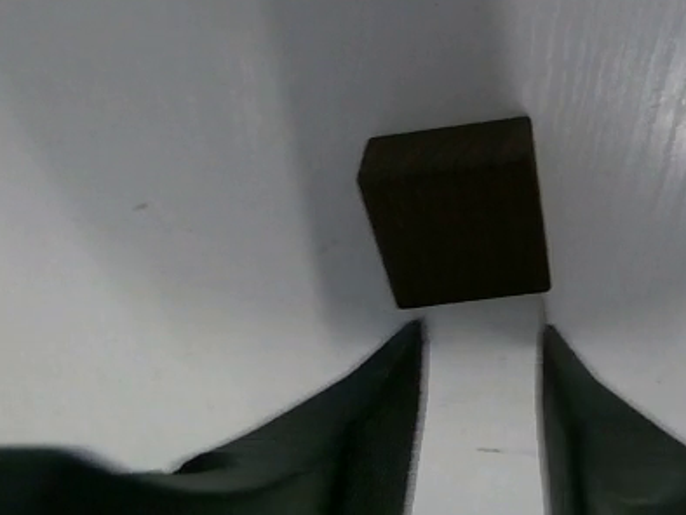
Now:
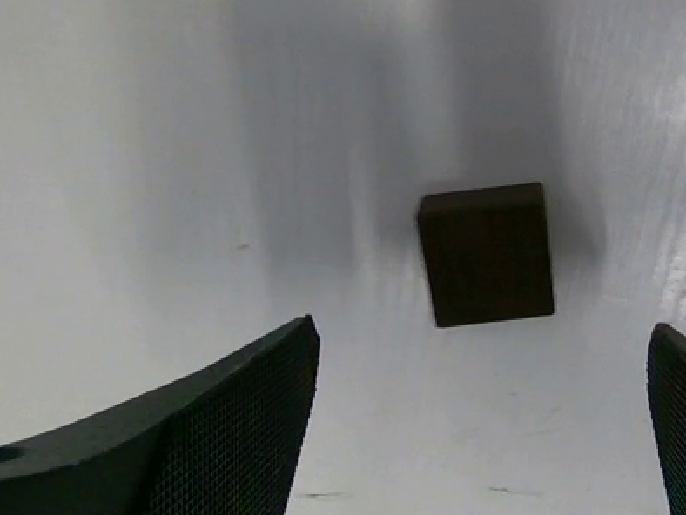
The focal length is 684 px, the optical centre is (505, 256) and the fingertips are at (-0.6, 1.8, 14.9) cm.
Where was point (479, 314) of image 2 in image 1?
[450, 294]
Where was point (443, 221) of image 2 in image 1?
[394, 186]
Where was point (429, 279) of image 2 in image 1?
[382, 257]
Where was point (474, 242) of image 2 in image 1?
[439, 208]
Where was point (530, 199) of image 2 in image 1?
[513, 152]
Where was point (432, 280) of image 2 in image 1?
[387, 259]
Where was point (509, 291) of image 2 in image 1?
[489, 267]
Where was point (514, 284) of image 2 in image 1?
[495, 258]
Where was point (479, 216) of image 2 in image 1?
[444, 176]
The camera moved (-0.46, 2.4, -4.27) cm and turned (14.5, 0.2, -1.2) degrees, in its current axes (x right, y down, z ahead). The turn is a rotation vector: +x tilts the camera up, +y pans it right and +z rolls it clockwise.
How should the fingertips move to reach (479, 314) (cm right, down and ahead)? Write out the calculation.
In image 1: (450, 294)
Lens distortion: small
With the camera's turn undone = (450, 294) rotated by (-14.5, -0.2, 1.2) degrees = (442, 473)
Parallax in y = 473 - 314 = 159 px
Pixels from centre = 473 - 256 = 217 px
Depth = (focal length · move down - pixels from centre · move ahead) / parallax = (684 · 2.4 - 217 · (-4.27)) / 159 = (1641.6 - (-926.59)) / 159 = 2568.19 / 159 = 16.2 cm
Right of the camera = (x - centre x) · depth / focal length = (479 - 505) · 16.2 / 684 = -0.6 cm
Down from the camera = (y - centre y) · depth / focal length = (314 - 256) · 16.2 / 684 = 1.4 cm
Offset = (right, down, depth) - fingertips = (-0.6, 1.4, 16.2) - (-0.6, 1.8, 14.9) = (0.0, -0.4, 1.3) cm
Between the fingers? maybe
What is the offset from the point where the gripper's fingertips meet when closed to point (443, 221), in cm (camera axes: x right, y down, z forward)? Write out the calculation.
In image 1: (394, 186)
Lens distortion: small
With the camera's turn undone = (394, 186) rotated by (-14.5, -0.2, 1.2) degrees = (391, 358)
Parallax in y = 358 - 221 = 137 px
Pixels from centre = 358 - 256 = 102 px
Depth = (focal length · move down - pixels from centre · move ahead) / parallax = (684 · 2.4 - 102 · (-4.27)) / 137 = (1641.6 - (-435.54)) / 137 = 2077.14 / 137 = 15.2 cm
Right of the camera = (x - centre x) · depth / focal length = (443 - 505) · 15.2 / 684 = -1.4 cm
Down from the camera = (y - centre y) · depth / focal length = (221 - 256) · 15.2 / 684 = -0.8 cm
Offset = (right, down, depth) - fingertips = (-1.4, -0.8, 15.2) - (-0.6, 1.8, 14.9) = (-0.8, -2.6, 0.3) cm
Between the fingers? no
